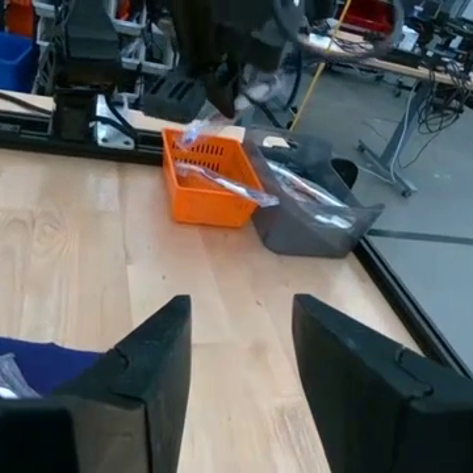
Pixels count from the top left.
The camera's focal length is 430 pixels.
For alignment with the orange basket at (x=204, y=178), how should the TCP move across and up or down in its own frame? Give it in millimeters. left 4 and down 62
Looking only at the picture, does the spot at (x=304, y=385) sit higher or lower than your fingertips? lower
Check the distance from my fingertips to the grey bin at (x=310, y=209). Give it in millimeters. 408
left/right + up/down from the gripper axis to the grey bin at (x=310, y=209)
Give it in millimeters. right 119 and down 86
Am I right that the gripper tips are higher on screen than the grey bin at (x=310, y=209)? no
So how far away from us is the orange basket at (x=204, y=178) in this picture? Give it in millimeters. 542
